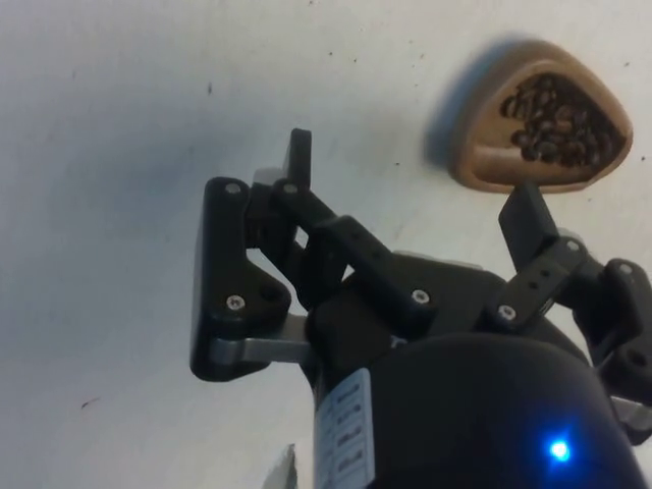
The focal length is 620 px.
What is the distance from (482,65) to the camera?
29.5 centimetres

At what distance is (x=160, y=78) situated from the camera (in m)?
0.281

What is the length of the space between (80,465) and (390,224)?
30.6 cm

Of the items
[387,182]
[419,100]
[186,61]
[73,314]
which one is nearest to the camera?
[186,61]

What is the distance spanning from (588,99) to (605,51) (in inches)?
1.00

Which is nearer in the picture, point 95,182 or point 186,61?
point 186,61

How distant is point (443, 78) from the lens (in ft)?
0.976

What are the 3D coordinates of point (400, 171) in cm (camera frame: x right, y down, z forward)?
(3.9, -4.5, 32.9)

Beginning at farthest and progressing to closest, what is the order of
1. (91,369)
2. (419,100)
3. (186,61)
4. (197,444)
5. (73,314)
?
(197,444) > (91,369) > (73,314) > (419,100) > (186,61)

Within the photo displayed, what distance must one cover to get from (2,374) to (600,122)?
1.237ft

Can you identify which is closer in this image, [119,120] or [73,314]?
[119,120]

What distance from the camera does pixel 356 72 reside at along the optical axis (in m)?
0.290

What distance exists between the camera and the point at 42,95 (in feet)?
0.915

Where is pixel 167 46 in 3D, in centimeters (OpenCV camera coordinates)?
(-7.0, -9.1, 27.1)

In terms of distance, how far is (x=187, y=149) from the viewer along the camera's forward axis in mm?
305

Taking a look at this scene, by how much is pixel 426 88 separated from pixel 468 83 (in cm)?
2.0

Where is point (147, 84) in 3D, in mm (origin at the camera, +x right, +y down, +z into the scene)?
(-82, -77, 281)

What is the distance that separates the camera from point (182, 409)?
440 mm

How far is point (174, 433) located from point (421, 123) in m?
0.292

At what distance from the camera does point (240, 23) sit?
10.59 inches

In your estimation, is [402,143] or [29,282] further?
[29,282]

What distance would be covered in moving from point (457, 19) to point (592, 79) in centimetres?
6.8

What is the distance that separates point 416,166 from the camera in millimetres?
328
